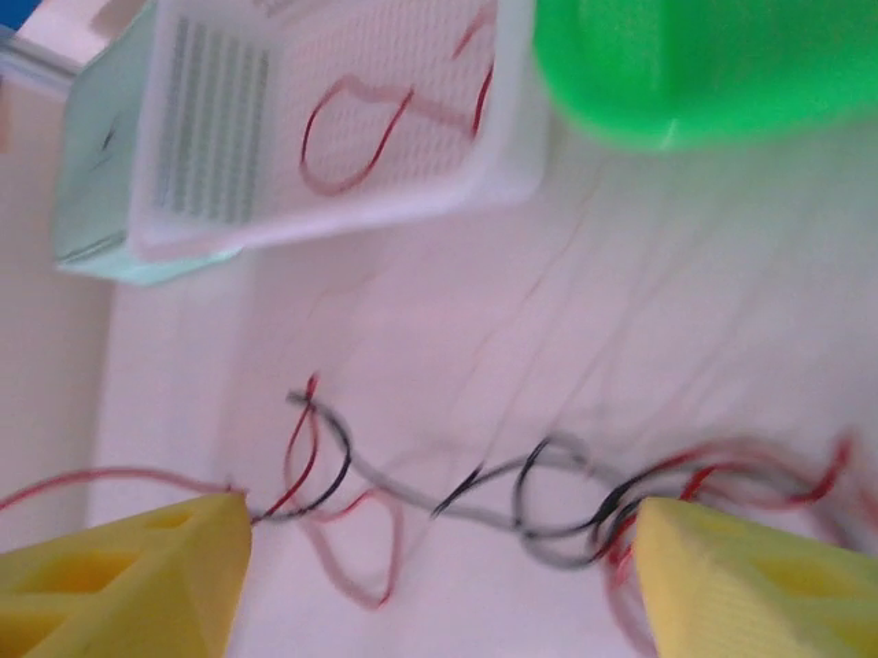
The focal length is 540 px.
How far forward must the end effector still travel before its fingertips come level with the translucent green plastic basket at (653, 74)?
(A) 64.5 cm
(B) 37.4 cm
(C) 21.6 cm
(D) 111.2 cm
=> (C)
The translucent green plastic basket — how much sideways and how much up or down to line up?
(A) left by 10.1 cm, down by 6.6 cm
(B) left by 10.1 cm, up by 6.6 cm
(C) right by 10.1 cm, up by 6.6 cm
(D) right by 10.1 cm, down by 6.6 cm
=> (C)
